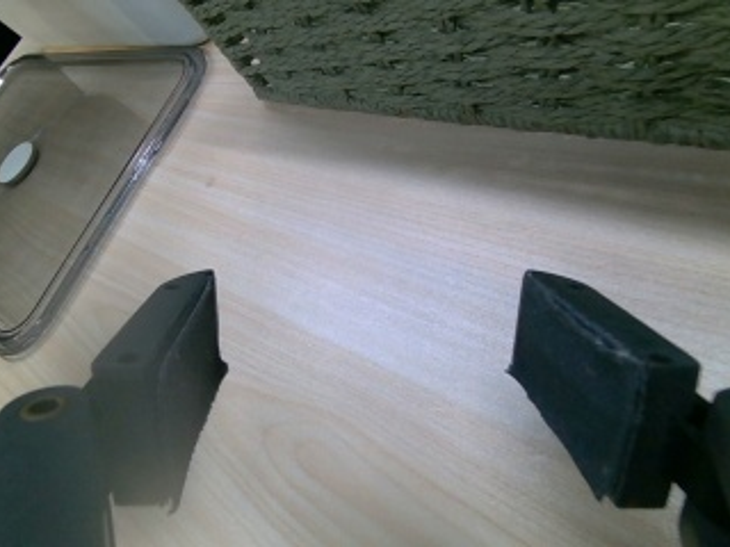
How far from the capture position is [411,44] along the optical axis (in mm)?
158

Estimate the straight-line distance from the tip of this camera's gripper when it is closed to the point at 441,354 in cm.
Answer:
4.6

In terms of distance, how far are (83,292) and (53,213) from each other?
0.263ft

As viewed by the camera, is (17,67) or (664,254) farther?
(17,67)

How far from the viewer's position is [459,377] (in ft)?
0.473

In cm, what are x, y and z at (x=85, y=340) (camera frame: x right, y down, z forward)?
(-13.1, 3.2, 22.1)

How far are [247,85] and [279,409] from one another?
0.173 metres

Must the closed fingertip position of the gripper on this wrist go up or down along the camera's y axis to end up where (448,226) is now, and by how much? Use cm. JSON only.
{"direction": "up", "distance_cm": 2.4}

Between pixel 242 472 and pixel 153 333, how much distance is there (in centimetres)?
10.2

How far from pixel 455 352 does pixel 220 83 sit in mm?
204

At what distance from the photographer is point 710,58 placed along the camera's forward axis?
11.9cm

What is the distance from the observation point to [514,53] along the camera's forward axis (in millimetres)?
143

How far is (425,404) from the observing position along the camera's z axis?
0.475 feet

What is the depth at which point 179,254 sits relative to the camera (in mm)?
219

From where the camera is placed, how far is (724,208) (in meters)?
0.135

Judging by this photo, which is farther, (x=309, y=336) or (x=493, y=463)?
(x=309, y=336)

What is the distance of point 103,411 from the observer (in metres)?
0.065

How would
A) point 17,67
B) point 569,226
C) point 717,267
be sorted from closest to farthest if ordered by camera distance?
1. point 717,267
2. point 569,226
3. point 17,67

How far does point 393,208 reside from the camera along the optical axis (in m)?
0.180

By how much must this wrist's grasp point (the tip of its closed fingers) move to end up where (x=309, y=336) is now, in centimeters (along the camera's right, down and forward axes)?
(-1.9, 1.4, 5.8)

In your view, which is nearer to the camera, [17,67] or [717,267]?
[717,267]

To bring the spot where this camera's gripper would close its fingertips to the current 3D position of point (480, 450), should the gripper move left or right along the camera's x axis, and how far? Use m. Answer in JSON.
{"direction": "right", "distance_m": 0.031}

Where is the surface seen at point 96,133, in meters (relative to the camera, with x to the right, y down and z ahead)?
(-0.173, -0.090, 0.303)

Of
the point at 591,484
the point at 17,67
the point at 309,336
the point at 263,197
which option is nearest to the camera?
the point at 591,484

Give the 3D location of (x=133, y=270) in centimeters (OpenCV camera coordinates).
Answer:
(-11.1, -0.2, 22.9)

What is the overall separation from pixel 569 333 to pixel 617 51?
0.083 metres

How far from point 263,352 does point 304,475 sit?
0.046 metres
